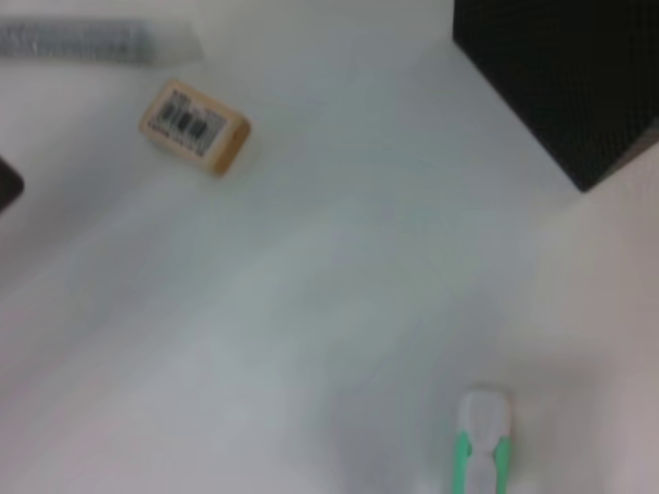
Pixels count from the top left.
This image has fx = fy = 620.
* **eraser (x, y):** (196, 125)
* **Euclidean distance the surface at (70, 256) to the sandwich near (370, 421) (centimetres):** not in the image
* **the surface at (112, 56) / the surface at (272, 85) distance (centimetres):** 5.9
* **camera-to-surface at (160, 328) distance (centimetres):** 21.5
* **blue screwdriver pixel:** not in this picture
